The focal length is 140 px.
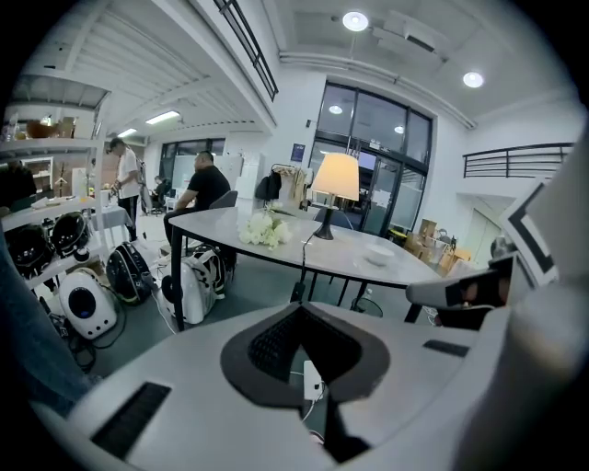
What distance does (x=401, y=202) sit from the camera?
3452 mm

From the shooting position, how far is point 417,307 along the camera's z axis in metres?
0.120

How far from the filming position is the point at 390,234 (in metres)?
3.598

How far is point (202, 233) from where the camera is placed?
415 millimetres

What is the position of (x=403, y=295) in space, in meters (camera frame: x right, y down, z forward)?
(1.408, 0.816, 1.507)

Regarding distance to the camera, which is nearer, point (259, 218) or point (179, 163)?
point (259, 218)

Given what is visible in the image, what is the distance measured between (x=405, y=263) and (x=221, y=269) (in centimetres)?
115.1

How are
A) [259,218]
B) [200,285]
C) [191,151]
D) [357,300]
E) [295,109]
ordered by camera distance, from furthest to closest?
[191,151] → [295,109] → [357,300] → [200,285] → [259,218]

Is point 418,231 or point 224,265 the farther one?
point 418,231

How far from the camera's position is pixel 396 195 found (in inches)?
132.99

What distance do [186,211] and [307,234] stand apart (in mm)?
1278

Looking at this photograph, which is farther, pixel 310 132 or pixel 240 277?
pixel 310 132

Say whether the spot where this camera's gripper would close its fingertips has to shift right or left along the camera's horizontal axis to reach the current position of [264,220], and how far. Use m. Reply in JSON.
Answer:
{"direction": "left", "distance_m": 0.106}

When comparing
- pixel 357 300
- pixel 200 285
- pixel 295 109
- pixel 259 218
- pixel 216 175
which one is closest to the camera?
pixel 259 218

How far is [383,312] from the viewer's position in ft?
3.912

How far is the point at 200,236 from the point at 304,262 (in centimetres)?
34.6

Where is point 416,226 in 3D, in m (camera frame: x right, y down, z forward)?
(3.503, -0.229, 3.385)

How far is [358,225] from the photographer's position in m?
3.746

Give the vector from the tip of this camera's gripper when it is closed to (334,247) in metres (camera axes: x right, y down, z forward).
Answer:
(0.134, -0.002, 0.413)

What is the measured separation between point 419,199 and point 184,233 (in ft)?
16.777

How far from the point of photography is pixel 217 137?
3.382 metres

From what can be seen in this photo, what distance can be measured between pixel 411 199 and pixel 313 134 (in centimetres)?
333.5

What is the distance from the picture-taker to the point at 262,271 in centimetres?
150.9

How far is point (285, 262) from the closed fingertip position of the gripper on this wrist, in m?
0.280

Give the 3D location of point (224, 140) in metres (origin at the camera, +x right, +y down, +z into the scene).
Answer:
(-2.282, -2.941, 3.569)

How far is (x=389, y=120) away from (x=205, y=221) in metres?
5.061

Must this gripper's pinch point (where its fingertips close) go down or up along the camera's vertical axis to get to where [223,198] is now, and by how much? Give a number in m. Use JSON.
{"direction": "up", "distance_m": 0.404}
